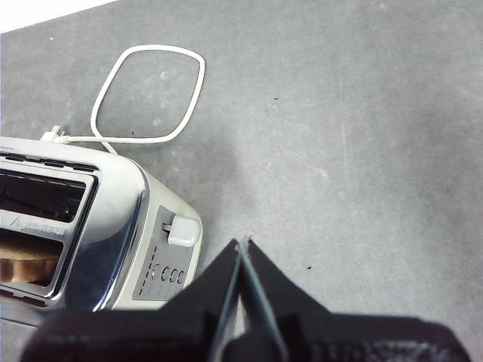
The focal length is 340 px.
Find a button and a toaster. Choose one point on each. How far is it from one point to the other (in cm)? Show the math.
Button: at (184, 231), depth ~ 31.5 cm
Toaster: at (113, 242), depth ~ 27.7 cm
Offset in the image plane ~ 5.1 cm
Depth offset = 31.5 - 27.7 = 3.8 cm
Total distance = sqrt(offset in the image plane**2 + depth offset**2) = sqrt(5.1**2 + 3.8**2) = 6.4 cm
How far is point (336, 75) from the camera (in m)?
0.502
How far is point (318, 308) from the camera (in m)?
0.082
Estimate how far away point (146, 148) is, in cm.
52.0
